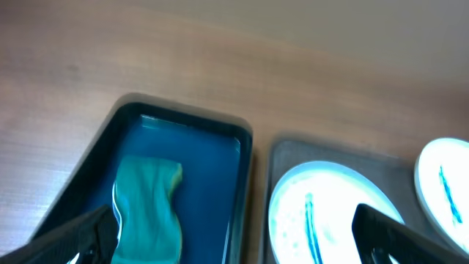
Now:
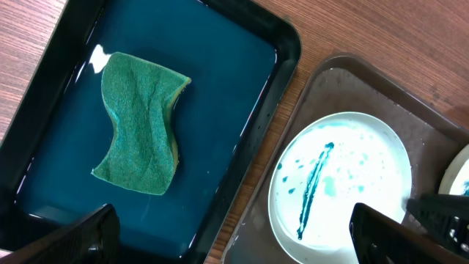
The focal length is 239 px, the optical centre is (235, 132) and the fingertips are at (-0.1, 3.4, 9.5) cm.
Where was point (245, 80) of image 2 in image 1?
[222, 165]
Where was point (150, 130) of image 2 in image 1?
[156, 206]
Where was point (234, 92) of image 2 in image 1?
[217, 175]
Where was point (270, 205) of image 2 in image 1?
[281, 263]
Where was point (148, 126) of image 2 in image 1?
[153, 203]
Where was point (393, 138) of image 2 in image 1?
[354, 175]
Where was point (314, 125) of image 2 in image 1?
[285, 178]
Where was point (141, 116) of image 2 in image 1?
[147, 196]
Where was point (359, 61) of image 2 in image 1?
[299, 134]
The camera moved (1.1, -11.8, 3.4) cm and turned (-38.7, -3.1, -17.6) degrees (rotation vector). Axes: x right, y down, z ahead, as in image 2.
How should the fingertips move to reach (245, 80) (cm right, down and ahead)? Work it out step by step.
Same point in image 1: (222, 165)
Lens distortion: small
With the camera's turn undone = (222, 165) rotated by (38.7, 3.1, 17.6) degrees = (252, -12)
Disparity in y = -12 − 80 = -92 px
Pixels from centre = -12 − 132 = -144 px
Depth = (focal length × move down − pixels from centre × move ahead) ÷ disparity = (239 × (-11.8) − (-144) × 3.4) ÷ (-92) = (-2820.2 − (-489.6)) ÷ (-92) = -2330.6 ÷ (-92) = 25.3 cm
Right of the camera = (x − centre x) × depth ÷ focal length = (245 − 235) × 25.3 ÷ 239 = 1.1 cm
Down from the camera = (y − centre y) × depth ÷ focal length = (80 − 132) × 25.3 ÷ 239 = -5.5 cm
From the fingertips = (right, down, depth) − fingertips = (1.1, -5.5, 25.3) − (-0.1, 3.4, 9.5) = (1.2, -8.9, 15.8) cm
Is that point where the fingertips would close? no
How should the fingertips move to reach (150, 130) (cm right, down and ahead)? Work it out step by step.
Same point in image 1: (156, 206)
Lens distortion: small
With the camera's turn undone = (156, 206) rotated by (38.7, 3.1, 17.6) degrees = (173, 13)
Disparity in y = 13 − 130 = -117 px
Pixels from centre = 13 − 132 = -119 px
Depth = (focal length × move down − pixels from centre × move ahead) ÷ disparity = (239 × (-11.8) − (-119) × 3.4) ÷ (-117) = (-2820.2 − (-404.6)) ÷ (-117) = -2415.6 ÷ (-117) = 20.6 cm
Right of the camera = (x − centre x) × depth ÷ focal length = (150 − 235) × 20.6 ÷ 239 = -7.3 cm
Down from the camera = (y − centre y) × depth ÷ focal length = (130 − 132) × 20.6 ÷ 239 = -0.2 cm
From the fingertips = (right, down, depth) − fingertips = (-7.3, -0.2, 20.6) − (-0.1, 3.4, 9.5) = (-7.2, -3.6, 11.1) cm
Is that point where the fingertips would close? no
